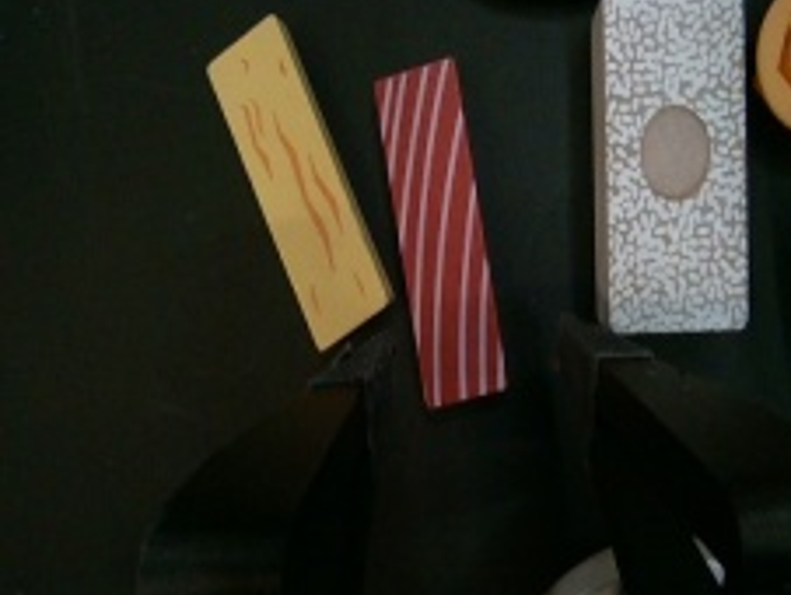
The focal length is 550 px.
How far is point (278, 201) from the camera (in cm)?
15.2
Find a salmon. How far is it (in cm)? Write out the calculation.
Pixel: (439, 229)
Opposite edges: (400, 240), (480, 227)
Apparent size = sqrt((480 - 400)^2 + (240 - 227)^2) = 81 px
True size: about 2.2 cm
Distance from the camera = focal length * true size / apparent size = 550 * 2.2 / 81 = 14.9 cm
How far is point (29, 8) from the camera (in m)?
0.170
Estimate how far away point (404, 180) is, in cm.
15.0
